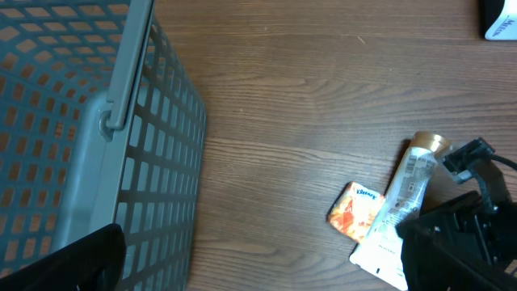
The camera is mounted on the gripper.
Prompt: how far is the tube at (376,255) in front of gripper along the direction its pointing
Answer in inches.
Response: approx. 7.5 inches

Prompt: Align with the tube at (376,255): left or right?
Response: right

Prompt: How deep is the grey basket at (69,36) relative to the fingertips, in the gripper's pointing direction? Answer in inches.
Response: approx. 12.5 inches

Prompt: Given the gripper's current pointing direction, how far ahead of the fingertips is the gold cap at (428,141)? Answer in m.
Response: approx. 0.257 metres

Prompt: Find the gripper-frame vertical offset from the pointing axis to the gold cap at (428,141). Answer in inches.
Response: 3.1 inches down

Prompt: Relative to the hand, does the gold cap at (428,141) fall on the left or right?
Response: right

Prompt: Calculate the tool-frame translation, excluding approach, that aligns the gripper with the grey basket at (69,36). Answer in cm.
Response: 26.3 centimetres to the left, then 5.1 centimetres up

